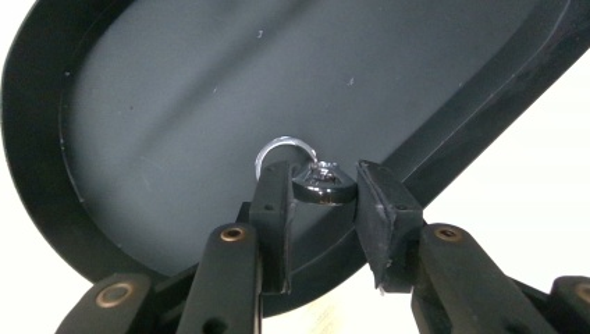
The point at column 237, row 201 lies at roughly 14.4 cm from the camera.
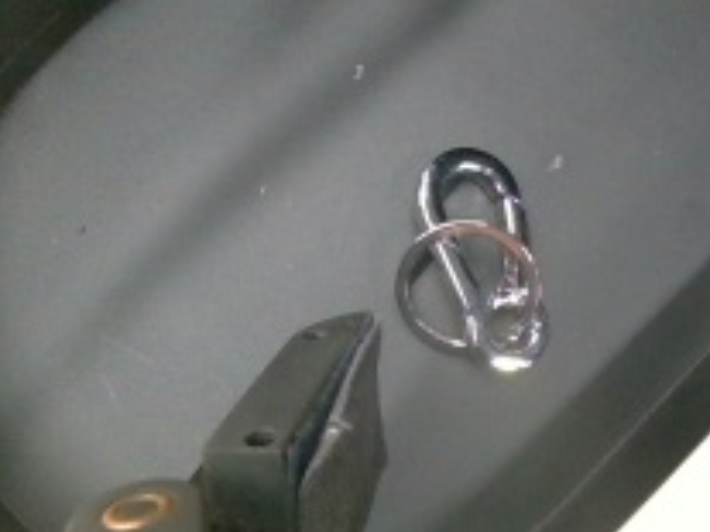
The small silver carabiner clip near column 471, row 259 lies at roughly 16.5 cm from the camera.
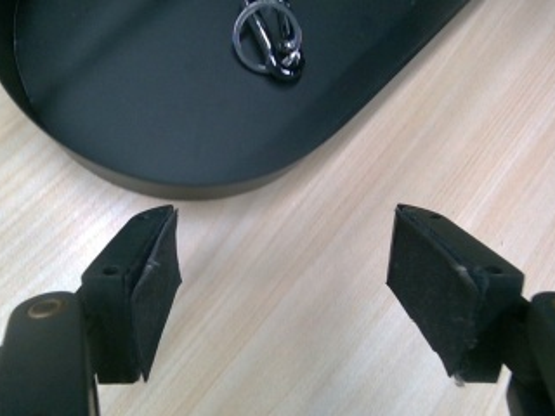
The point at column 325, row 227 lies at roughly 17.0 cm from the camera.
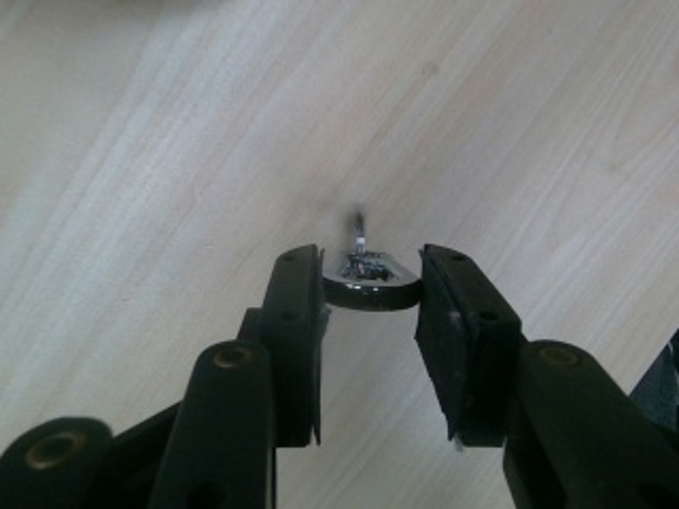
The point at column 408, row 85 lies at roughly 16.1 cm from the camera.
